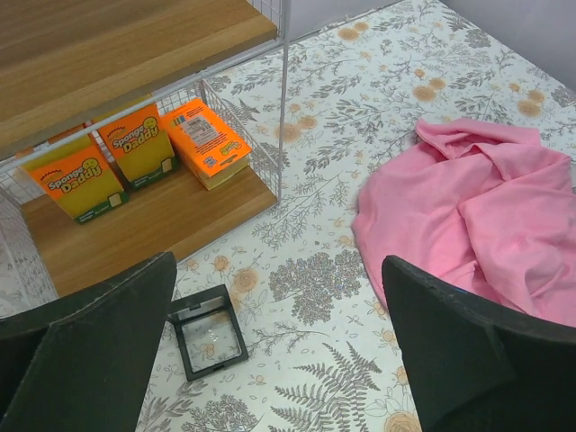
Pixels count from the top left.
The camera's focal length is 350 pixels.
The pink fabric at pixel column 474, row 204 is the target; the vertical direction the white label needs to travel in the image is down.
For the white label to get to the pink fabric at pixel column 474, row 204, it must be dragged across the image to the right.
